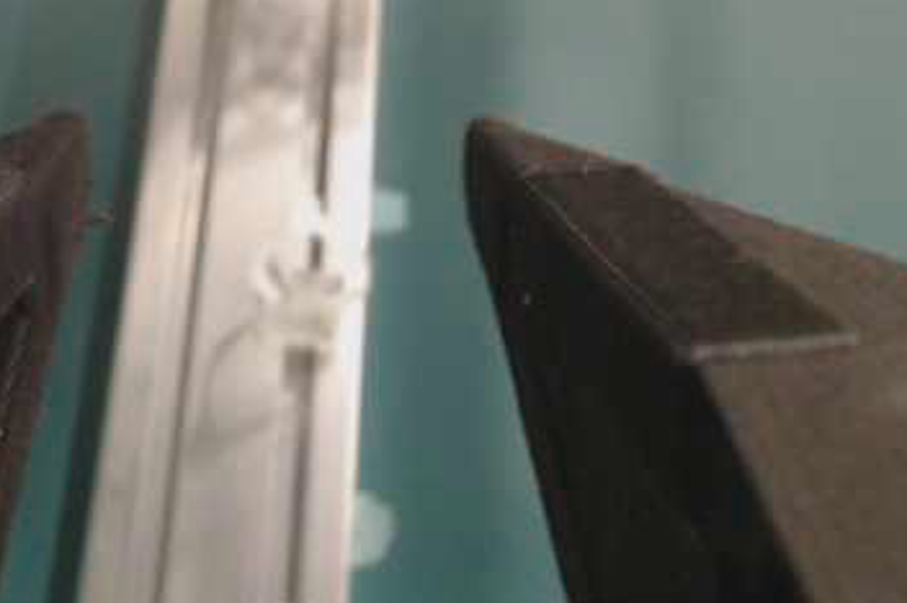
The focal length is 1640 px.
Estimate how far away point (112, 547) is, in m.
0.37
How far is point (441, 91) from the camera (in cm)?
48.4
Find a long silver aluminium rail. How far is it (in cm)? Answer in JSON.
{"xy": [225, 462], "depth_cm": 38.6}
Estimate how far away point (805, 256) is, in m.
0.12
